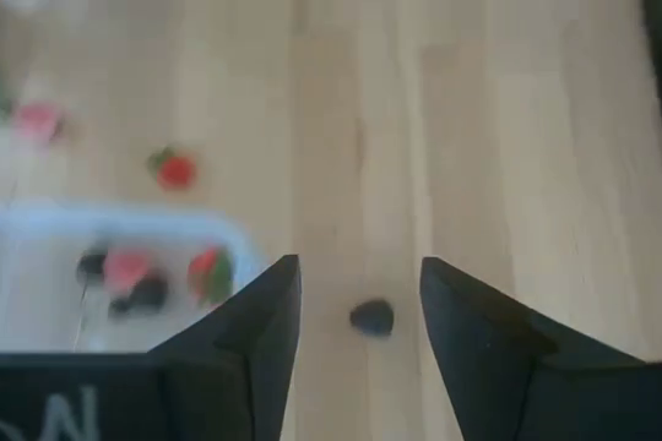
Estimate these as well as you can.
The lateral and vertical move bringing the gripper in line with the dark berry is 0.019 m right and 0.090 m down.
Seen from the camera, the dark berry lies at a depth of 0.250 m.
